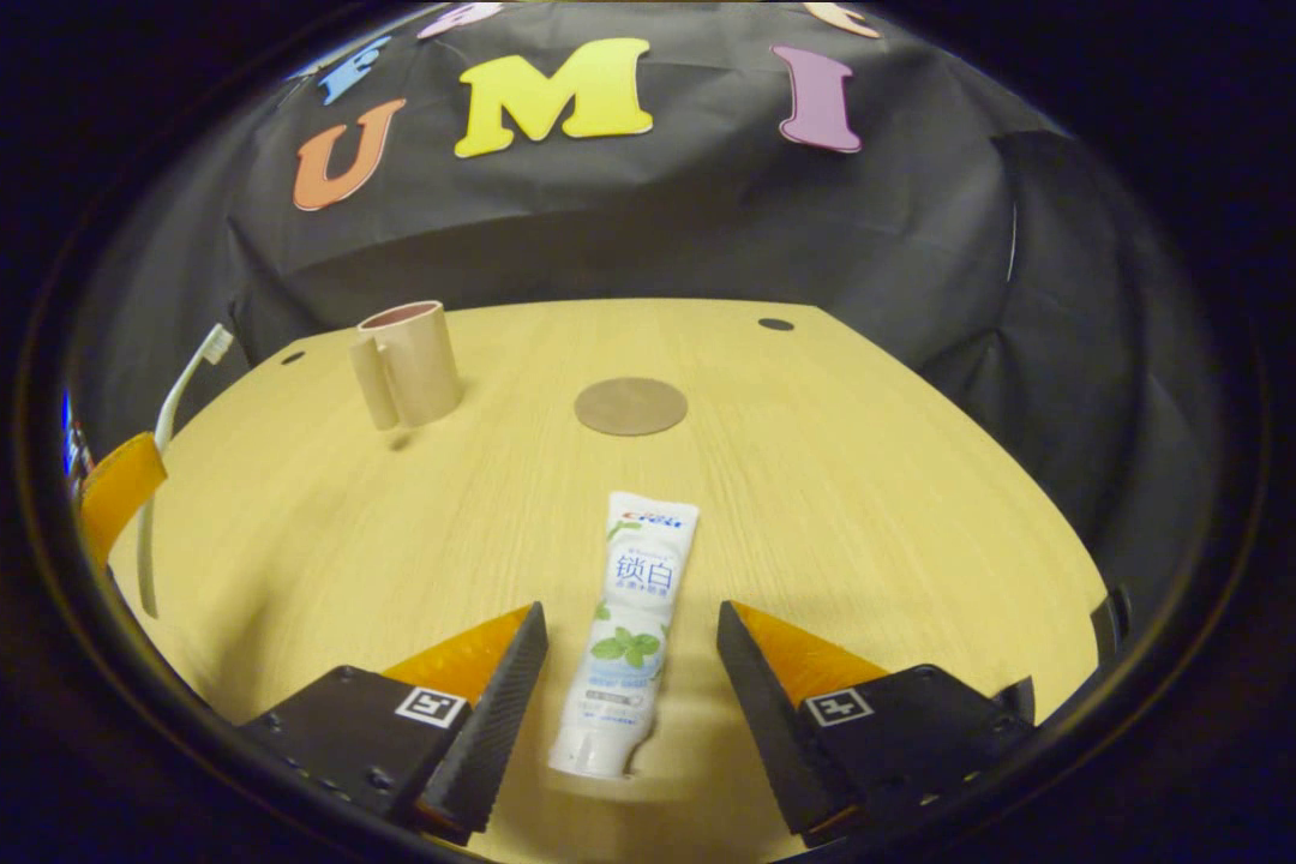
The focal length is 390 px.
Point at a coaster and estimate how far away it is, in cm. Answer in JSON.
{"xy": [631, 406], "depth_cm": 29.3}
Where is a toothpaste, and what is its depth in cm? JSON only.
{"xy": [631, 630], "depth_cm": 11.1}
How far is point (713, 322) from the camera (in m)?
0.50
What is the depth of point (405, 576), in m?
0.15
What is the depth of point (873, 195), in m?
0.43
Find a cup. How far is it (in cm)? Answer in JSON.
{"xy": [411, 363], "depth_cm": 23.9}
